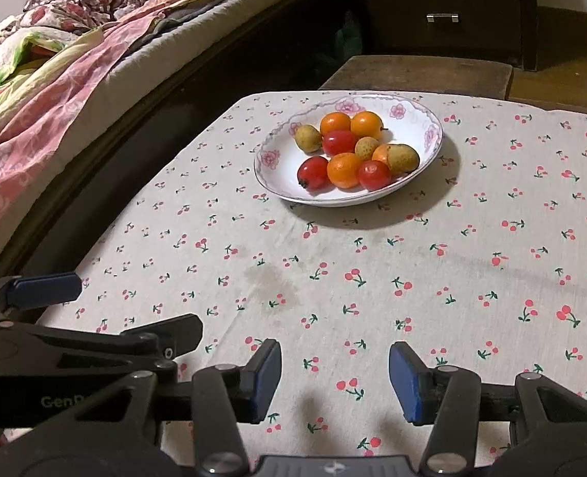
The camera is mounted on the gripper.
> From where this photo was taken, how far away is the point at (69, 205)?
Roughly 42.3 centimetres.
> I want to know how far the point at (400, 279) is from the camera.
Roughly 27.5 centimetres.
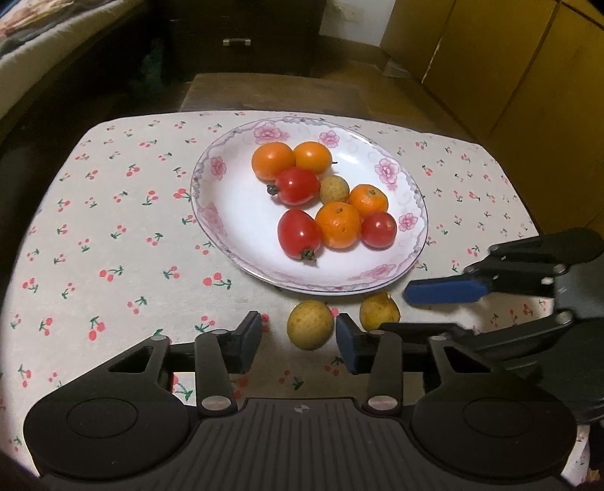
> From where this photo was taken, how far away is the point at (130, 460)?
Roughly 3.6 centimetres.
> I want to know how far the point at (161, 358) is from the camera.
Roughly 7.8 centimetres.
